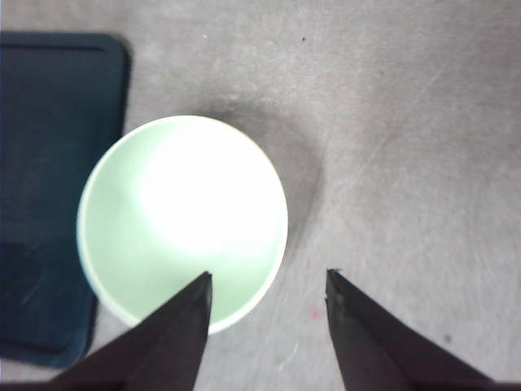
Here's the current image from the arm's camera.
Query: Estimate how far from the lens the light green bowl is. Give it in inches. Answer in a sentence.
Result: The distance between the camera and the light green bowl comes out to 11.4 inches.
